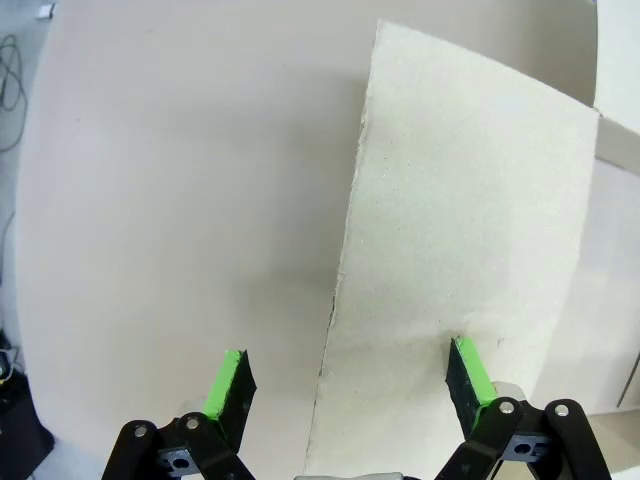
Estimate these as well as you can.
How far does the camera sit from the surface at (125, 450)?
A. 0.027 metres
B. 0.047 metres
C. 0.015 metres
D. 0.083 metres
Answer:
D
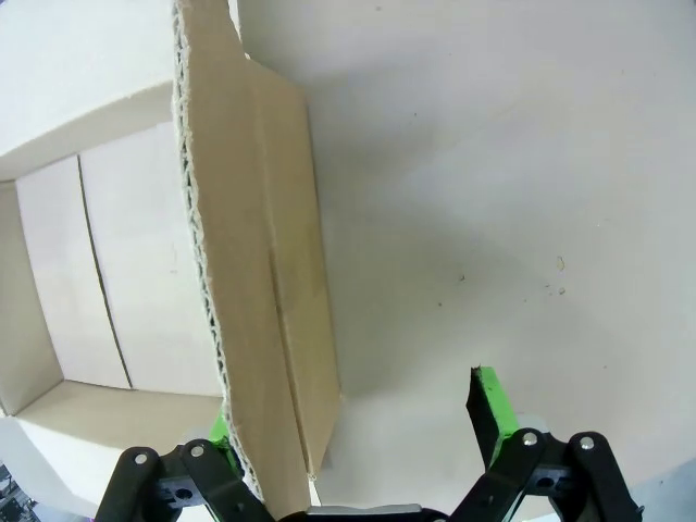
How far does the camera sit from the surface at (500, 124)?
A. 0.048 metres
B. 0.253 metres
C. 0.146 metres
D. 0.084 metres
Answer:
B
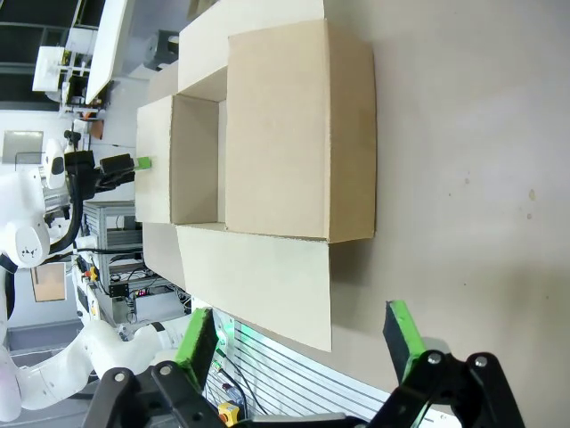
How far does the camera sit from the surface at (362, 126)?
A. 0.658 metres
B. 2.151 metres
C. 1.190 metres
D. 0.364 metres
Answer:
D
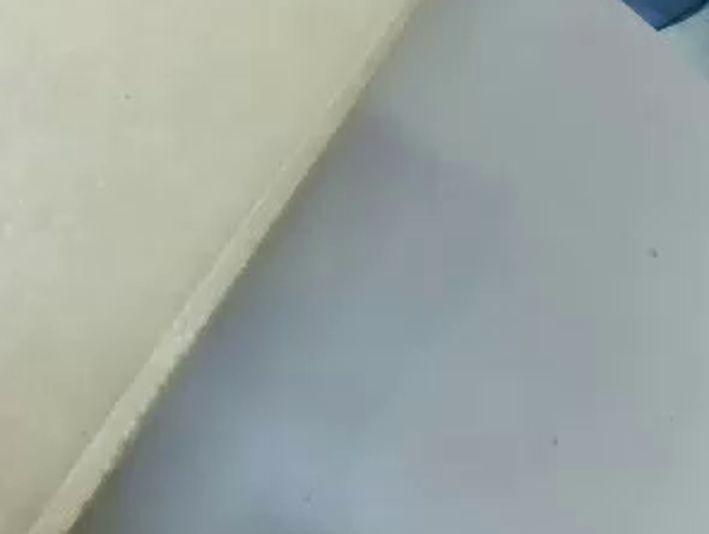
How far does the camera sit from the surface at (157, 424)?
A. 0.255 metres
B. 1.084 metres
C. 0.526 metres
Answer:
A
